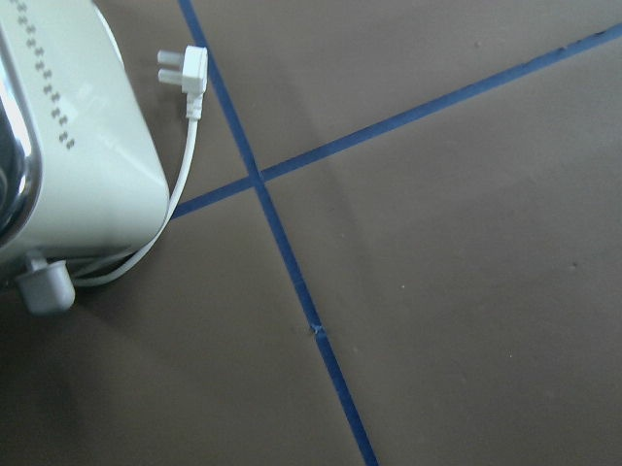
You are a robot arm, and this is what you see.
### How far away from the viewer does the spot at pixel (489, 80) sit?
Options: 36 centimetres | 77 centimetres
36 centimetres

### How far is the spot at pixel (317, 314) located from the spot at pixel (478, 416)?
Options: 7 centimetres | 15 centimetres
15 centimetres

### Please tell me the depth of the spot at pixel (317, 314) as seen from the camera.
Options: 9 centimetres | 37 centimetres | 18 centimetres
37 centimetres

### Less than 63 centimetres between the lens and the spot at pixel (289, 225)?
Options: No | Yes
Yes

### How far off is the spot at pixel (478, 416) from whoever took this picture?
Options: 36 centimetres | 18 centimetres | 141 centimetres | 71 centimetres
36 centimetres

### How far is the spot at pixel (95, 320) to the spot at pixel (289, 225)?
Options: 27 centimetres | 18 centimetres
18 centimetres

